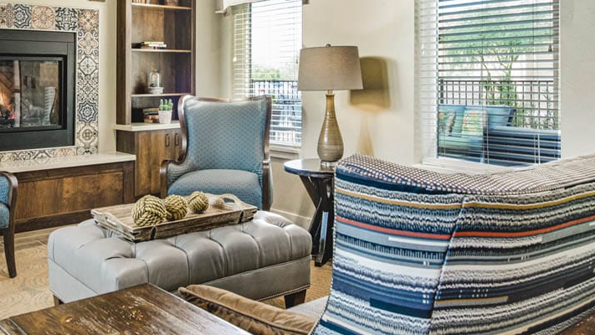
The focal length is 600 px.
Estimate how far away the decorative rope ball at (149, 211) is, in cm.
254.5
